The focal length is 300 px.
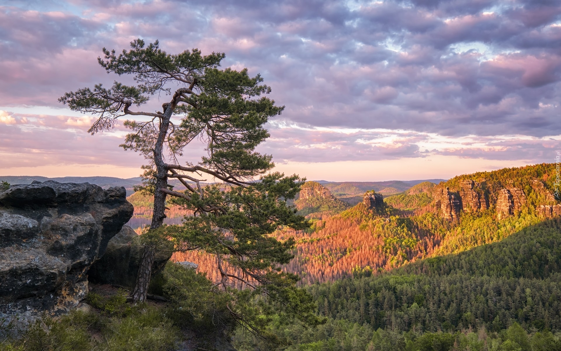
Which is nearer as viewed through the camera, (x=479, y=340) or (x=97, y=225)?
(x=97, y=225)

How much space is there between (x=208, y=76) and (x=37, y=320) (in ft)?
41.0

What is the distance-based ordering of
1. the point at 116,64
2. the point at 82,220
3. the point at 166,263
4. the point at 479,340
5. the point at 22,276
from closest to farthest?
the point at 22,276, the point at 82,220, the point at 116,64, the point at 166,263, the point at 479,340

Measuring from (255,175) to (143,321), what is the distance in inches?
362

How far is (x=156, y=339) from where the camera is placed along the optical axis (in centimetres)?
1254

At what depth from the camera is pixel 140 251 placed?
1914 cm

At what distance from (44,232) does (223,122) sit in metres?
9.54

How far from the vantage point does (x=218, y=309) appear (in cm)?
1692

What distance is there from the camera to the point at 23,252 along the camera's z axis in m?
12.0

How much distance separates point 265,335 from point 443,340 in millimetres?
56154

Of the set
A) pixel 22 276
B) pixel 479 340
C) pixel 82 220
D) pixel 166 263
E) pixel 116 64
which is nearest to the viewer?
pixel 22 276

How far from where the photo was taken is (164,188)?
17.7 meters

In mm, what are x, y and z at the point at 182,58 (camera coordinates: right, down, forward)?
(-5568, -6650, 17375)

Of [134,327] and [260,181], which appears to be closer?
[134,327]

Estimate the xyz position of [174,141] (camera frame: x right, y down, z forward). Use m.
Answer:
(-6.96, -2.24, 20.03)

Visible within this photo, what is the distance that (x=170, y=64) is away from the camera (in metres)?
17.4

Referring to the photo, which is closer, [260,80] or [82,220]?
[82,220]

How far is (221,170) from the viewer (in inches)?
703

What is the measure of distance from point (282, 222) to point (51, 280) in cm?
996

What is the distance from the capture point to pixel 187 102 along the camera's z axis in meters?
17.7

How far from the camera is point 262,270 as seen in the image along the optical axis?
1581cm

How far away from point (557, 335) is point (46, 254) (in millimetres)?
86536

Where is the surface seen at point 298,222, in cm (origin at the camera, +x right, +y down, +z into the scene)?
(92, 235, 1538)
